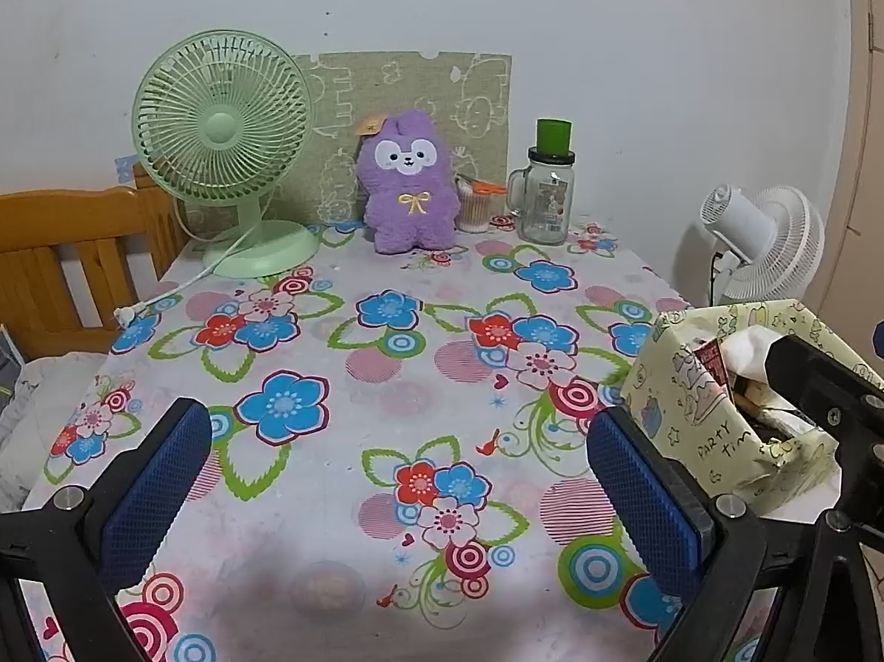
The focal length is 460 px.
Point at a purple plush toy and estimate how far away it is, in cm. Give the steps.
Location: (401, 165)
Endpoints: (368, 191), (451, 175)
Apparent span = √((451 - 368)² + (191 - 175)²) = 85 px
Physical span ≈ 12.6 cm
Depth = focal length · physical span / apparent span = 460 · 12.6 / 85 = 68.2 cm
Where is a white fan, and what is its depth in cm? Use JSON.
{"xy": [774, 235], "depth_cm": 65.7}
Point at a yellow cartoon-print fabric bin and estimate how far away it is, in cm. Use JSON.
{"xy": [676, 401], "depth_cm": 27.2}
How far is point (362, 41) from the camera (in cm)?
64.5
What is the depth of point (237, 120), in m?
0.464
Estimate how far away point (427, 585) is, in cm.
22.8
